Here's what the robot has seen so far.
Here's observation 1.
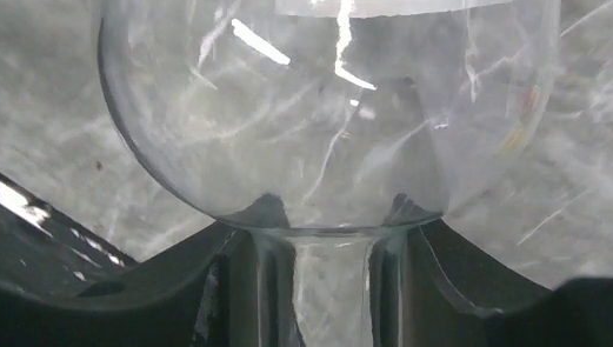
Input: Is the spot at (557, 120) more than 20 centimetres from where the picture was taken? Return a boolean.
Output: true
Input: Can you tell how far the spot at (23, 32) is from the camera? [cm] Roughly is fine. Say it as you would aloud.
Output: twenty-seven centimetres
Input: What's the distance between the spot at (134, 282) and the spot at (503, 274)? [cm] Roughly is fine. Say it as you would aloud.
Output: six centimetres
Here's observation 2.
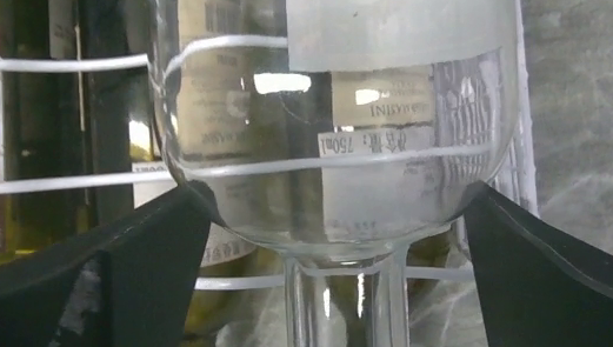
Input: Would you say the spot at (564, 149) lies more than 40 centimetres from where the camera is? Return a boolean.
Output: false
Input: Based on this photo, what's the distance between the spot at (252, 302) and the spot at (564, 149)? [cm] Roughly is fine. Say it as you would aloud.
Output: nineteen centimetres
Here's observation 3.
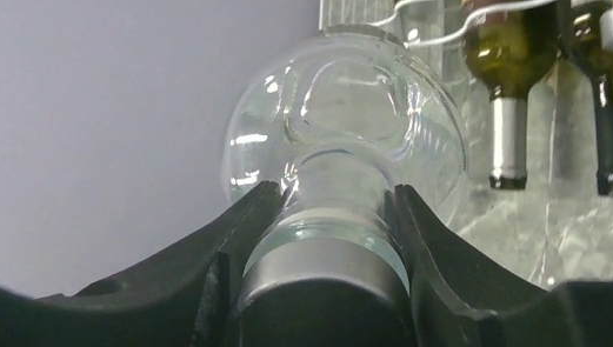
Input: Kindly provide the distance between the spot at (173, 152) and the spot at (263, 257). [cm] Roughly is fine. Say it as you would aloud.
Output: seventy-six centimetres
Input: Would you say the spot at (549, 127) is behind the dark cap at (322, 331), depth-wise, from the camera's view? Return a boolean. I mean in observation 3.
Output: true
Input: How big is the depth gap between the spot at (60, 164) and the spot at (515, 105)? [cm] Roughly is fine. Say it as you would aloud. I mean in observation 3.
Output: thirty-nine centimetres
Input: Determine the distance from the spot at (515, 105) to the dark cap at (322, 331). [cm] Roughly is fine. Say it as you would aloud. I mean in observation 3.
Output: thirty-four centimetres
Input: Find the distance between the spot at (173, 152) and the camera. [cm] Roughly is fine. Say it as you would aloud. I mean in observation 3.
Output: eighty-two centimetres
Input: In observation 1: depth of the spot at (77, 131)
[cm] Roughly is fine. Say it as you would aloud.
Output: twenty-seven centimetres
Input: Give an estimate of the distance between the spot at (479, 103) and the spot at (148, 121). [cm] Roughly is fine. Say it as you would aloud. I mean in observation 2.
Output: fourteen centimetres
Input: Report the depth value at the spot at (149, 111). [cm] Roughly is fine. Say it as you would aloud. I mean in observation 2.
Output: twenty-one centimetres
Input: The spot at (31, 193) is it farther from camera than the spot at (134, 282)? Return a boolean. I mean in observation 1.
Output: true
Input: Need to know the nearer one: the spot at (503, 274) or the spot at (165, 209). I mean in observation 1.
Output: the spot at (503, 274)
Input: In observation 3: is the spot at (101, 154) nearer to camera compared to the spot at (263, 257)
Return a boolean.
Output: false
